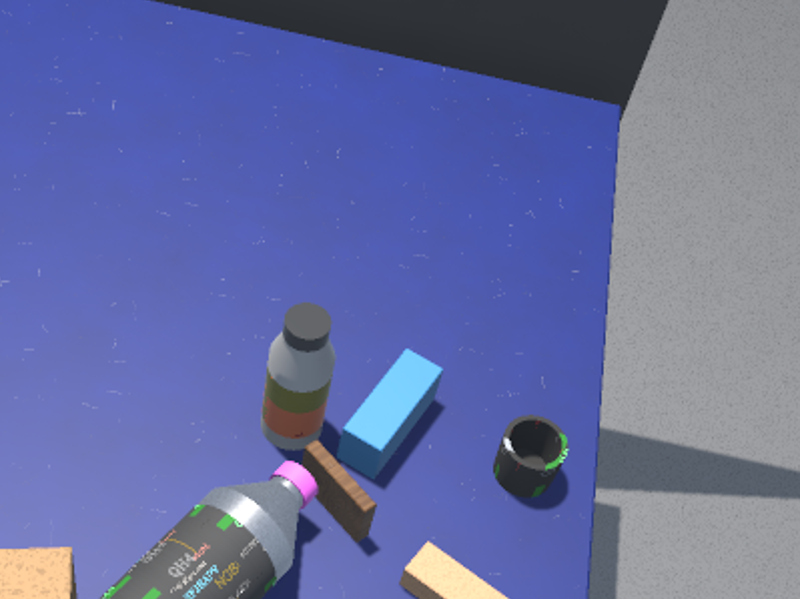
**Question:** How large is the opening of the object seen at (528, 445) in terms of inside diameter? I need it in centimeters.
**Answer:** ~3.7 centimeters

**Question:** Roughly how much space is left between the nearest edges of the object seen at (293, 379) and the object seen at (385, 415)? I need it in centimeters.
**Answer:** ~1.9 centimeters

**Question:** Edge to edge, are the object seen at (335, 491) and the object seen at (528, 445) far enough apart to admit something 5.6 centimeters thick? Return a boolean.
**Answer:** true

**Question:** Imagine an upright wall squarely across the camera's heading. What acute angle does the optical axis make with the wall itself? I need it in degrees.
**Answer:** ~41°

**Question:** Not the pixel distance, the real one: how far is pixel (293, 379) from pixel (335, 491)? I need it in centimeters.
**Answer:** ~8.0 centimeters

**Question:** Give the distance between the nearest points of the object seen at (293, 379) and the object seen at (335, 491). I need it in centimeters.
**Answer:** ~2.0 centimeters

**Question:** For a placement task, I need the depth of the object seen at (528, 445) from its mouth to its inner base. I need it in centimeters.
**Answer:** ~3.6 centimeters

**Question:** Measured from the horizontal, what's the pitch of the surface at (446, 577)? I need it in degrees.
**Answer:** ~0°

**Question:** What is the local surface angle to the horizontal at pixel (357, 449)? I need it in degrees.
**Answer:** ~89°

